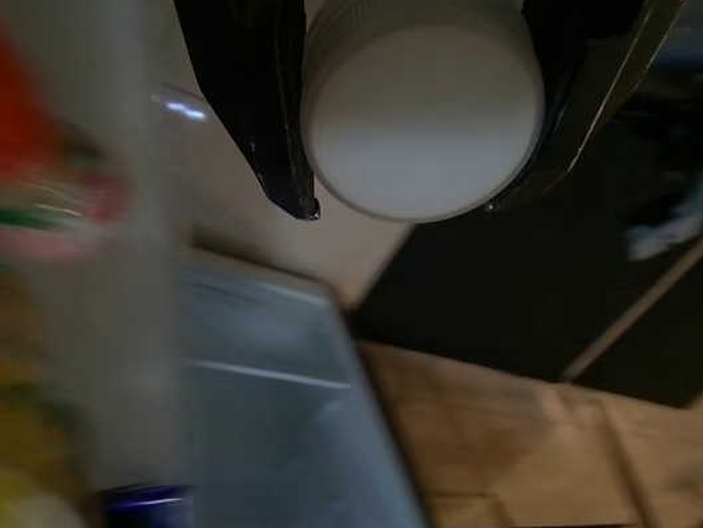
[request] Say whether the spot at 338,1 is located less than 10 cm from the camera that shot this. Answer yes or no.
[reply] Yes.
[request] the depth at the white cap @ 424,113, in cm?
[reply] 7.4
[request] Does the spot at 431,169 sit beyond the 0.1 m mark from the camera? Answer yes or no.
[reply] No.
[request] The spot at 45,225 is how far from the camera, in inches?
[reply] 6.6
